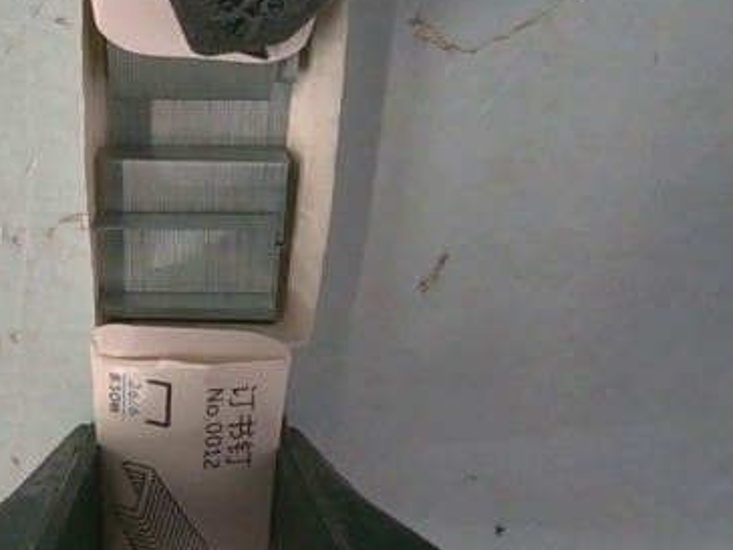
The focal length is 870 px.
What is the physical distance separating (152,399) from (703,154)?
0.291 ft

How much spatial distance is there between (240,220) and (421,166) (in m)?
0.03

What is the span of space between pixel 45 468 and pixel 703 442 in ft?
0.37

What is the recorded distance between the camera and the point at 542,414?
155 mm

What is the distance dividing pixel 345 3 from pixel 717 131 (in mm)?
60

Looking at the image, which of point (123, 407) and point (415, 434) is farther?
point (415, 434)

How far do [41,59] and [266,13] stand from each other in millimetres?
41

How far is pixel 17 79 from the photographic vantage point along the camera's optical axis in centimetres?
12.0

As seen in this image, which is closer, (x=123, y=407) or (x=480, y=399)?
(x=123, y=407)

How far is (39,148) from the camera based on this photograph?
12.4 centimetres

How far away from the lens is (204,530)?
0.427 ft

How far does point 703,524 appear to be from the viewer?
6.65 inches

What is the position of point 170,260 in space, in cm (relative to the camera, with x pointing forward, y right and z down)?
(12.6, -2.9, -0.2)

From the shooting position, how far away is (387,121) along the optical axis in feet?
0.43

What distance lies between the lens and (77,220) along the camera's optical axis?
12.9 centimetres

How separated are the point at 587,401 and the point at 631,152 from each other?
43mm

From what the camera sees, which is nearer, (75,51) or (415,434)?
(75,51)

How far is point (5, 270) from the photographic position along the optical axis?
0.428 feet

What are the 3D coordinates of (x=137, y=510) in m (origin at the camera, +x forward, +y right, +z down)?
(0.127, -0.035, 0.036)

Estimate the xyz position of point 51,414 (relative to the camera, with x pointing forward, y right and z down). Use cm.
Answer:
(14.1, -5.4, 2.4)

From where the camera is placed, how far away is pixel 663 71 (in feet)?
0.44
